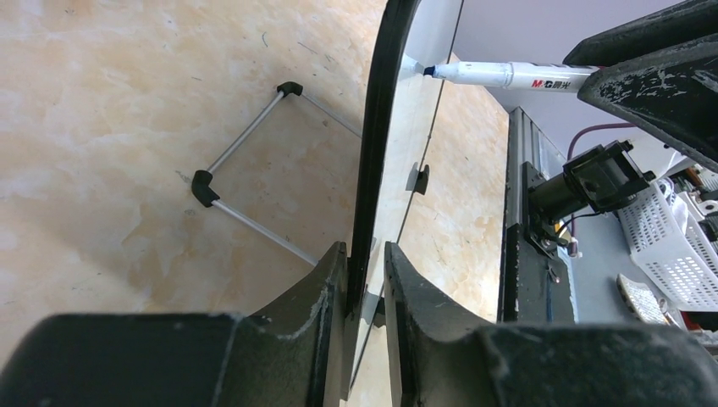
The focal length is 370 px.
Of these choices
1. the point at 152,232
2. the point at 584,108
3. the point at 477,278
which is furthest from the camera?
the point at 584,108

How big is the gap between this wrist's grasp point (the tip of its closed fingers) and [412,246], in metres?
0.208

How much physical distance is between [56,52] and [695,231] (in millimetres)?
1286

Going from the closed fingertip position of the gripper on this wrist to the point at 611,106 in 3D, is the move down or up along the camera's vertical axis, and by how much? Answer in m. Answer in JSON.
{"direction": "up", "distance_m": 0.057}

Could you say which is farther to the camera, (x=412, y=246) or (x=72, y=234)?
(x=412, y=246)

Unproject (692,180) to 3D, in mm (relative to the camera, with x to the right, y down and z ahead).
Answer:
(1170, -84, 1292)

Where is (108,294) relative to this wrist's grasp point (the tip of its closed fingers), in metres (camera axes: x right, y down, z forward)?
(-0.128, 0.026, 0.032)

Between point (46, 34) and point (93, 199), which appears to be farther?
point (46, 34)

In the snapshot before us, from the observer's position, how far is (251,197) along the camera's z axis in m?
0.260

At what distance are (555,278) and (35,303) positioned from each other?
0.533 metres

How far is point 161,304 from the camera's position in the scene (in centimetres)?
19.3

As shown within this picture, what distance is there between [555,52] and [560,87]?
0.694 metres

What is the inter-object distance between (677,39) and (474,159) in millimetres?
410

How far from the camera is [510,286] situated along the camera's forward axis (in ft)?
1.421

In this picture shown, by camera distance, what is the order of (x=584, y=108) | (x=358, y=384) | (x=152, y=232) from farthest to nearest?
(x=584, y=108)
(x=358, y=384)
(x=152, y=232)

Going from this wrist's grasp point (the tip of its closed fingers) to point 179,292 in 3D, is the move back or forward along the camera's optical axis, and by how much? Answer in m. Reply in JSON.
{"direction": "forward", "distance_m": 0.053}

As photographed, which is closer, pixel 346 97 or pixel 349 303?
pixel 349 303

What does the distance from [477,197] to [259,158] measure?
0.307m

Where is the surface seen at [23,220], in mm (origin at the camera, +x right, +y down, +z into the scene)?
(-164, 8, 173)

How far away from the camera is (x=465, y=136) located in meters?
0.552

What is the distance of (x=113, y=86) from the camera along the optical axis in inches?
9.20

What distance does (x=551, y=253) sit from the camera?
0.528 meters

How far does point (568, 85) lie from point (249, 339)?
14.6cm

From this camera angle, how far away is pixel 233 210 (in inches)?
9.58

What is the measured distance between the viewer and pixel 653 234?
776mm

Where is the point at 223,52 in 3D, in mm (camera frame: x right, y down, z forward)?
(-121, -130, 311)

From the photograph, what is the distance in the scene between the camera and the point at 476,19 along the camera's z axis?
71.7 centimetres
